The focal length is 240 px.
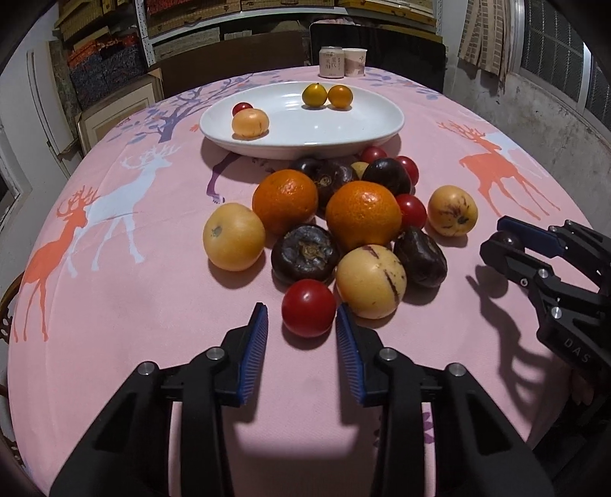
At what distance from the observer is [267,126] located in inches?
9.62

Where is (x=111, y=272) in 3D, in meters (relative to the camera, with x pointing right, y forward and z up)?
(-0.159, 0.148, -0.017)

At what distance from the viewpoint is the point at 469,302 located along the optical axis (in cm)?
12.7

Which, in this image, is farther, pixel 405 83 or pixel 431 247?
pixel 405 83

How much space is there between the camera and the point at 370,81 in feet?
1.492

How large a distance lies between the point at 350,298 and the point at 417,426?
7.4cm

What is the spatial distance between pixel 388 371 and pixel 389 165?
0.460ft

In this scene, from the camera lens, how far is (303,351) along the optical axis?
118 mm

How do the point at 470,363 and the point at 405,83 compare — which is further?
the point at 405,83

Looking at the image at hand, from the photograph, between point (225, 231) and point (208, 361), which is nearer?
point (208, 361)

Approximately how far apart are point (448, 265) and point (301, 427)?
141mm

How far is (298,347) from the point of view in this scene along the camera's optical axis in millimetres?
119

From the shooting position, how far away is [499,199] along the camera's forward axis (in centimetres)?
18.8

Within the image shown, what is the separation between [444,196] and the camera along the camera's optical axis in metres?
0.142

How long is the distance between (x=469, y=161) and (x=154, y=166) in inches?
16.07

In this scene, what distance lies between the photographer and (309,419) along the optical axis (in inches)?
3.66

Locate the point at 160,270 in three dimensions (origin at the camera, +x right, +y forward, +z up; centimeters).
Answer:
(-10.4, 15.1, -1.4)
